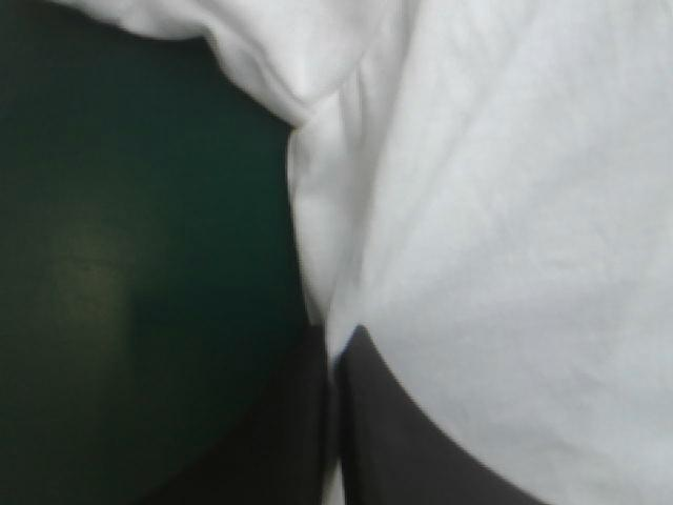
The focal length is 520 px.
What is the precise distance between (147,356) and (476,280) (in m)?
0.082

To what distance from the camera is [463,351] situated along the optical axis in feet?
0.430

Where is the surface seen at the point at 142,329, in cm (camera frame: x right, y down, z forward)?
(-4.4, 2.4, 12.0)

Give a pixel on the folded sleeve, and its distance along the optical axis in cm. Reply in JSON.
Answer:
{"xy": [284, 63], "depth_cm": 11.6}

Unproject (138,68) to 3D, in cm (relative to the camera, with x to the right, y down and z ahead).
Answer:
(-4.1, -3.4, 11.2)

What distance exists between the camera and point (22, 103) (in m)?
0.112

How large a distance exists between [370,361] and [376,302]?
0.093 ft

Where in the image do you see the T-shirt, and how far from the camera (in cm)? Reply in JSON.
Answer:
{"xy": [505, 210], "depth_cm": 13.5}

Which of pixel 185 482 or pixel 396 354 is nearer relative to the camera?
pixel 185 482

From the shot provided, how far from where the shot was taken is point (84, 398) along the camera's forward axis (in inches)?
4.81

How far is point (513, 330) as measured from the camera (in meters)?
0.134

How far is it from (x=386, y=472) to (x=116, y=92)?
9.3cm

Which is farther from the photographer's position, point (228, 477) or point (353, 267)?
point (353, 267)

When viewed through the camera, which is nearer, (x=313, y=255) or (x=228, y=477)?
(x=228, y=477)

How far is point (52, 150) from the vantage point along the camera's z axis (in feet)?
0.373

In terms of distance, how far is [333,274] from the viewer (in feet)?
0.397

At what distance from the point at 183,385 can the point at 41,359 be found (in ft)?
0.106

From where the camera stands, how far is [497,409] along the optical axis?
0.437 ft

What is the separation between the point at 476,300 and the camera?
0.431 ft
